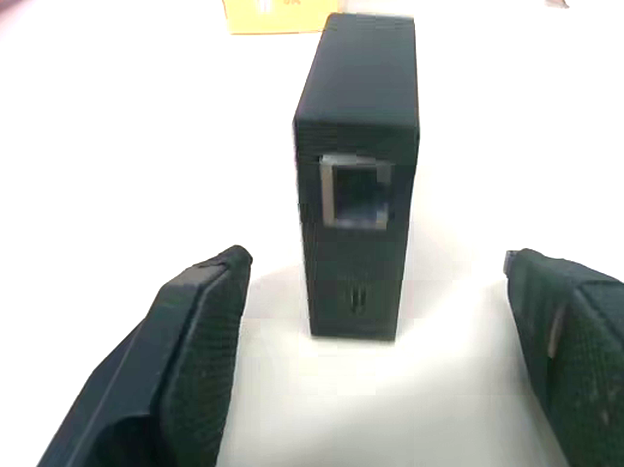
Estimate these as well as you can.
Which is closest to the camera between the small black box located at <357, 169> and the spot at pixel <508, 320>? the small black box located at <357, 169>
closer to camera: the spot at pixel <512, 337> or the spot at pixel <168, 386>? the spot at pixel <168, 386>
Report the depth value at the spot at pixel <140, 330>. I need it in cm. 6.9 cm
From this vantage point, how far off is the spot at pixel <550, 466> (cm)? 8.0 cm
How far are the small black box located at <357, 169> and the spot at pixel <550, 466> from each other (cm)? 6.1 cm
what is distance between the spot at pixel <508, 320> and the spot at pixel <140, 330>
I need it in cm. 7.7 cm
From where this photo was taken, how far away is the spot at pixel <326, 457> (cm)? 8.8 cm
